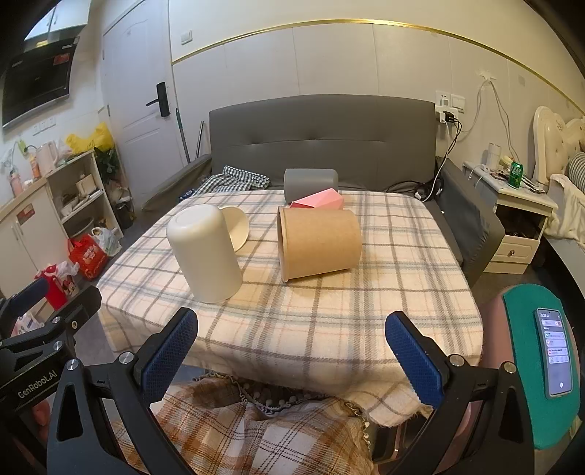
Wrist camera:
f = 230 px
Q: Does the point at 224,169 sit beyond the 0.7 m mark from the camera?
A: yes
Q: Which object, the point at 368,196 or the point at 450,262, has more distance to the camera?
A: the point at 368,196
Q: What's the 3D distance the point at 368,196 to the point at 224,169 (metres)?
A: about 0.876 m
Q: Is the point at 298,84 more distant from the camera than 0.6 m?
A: yes
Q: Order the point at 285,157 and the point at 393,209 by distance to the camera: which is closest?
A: the point at 393,209
